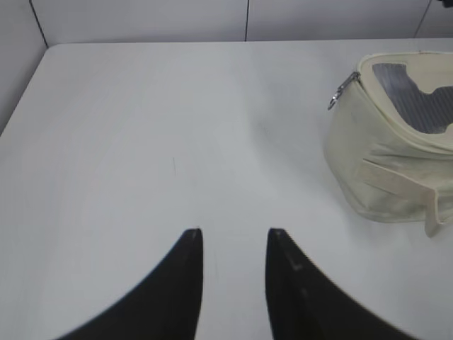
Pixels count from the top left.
<question>left/right distance from the fingertips to the bag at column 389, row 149
(in m)</question>
<answer>0.140 m to the right</answer>
<question>Determine if the end effector, advanced 0.25 m along its pointing direction, would still be short of the bag. Reply YES or NO.</question>
<answer>NO</answer>
